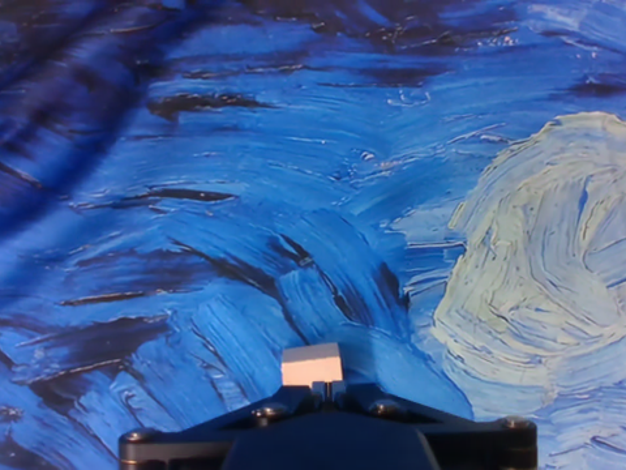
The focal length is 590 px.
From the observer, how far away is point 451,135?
0.317 metres

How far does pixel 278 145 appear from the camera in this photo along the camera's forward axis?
0.318m

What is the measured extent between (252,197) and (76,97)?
10.5 cm

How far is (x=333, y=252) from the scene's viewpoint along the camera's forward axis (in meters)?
0.321

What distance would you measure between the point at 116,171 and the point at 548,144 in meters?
0.233

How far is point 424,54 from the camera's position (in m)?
0.314

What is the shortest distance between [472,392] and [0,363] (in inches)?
10.08

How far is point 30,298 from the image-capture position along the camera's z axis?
32.3 cm

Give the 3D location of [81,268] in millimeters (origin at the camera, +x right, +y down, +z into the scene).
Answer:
(-123, 18, 322)

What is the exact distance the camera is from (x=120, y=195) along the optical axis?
31.8cm

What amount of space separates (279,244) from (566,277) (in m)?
0.159

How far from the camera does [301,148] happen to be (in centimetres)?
31.8

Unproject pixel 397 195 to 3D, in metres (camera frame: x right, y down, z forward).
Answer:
(0.046, -0.022, 0.319)

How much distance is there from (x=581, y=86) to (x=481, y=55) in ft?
0.187

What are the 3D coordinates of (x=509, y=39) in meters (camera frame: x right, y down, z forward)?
(0.106, -0.105, 0.314)

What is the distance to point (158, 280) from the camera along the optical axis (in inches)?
12.68

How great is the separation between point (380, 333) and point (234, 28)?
7.16 inches

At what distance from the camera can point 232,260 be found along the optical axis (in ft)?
1.052
